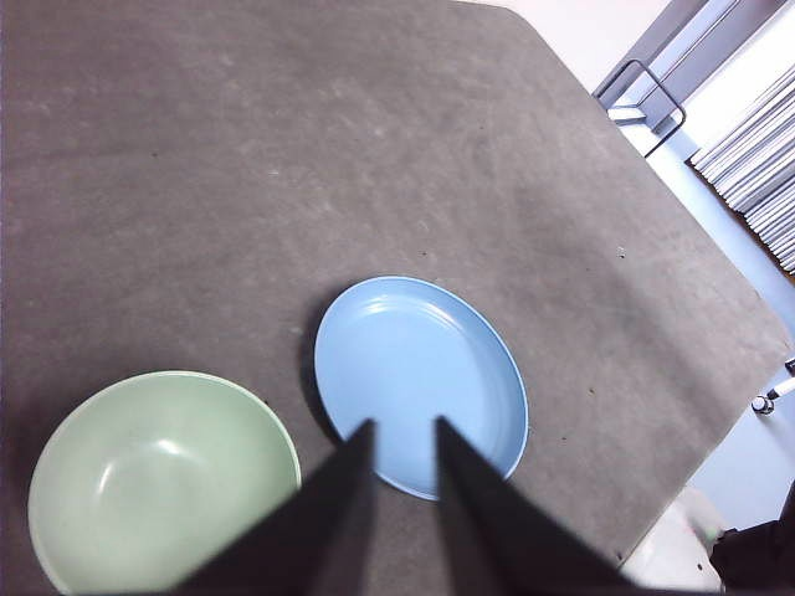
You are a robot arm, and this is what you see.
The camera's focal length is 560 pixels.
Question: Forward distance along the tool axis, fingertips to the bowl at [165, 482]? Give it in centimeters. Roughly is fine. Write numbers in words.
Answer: Eighteen centimetres.

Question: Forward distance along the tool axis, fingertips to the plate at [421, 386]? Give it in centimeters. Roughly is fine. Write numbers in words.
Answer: Thirty-two centimetres.

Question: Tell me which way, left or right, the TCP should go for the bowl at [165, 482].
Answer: Left.

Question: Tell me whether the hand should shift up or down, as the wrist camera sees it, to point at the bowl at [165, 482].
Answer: Down.

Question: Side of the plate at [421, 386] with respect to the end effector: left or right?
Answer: Right.

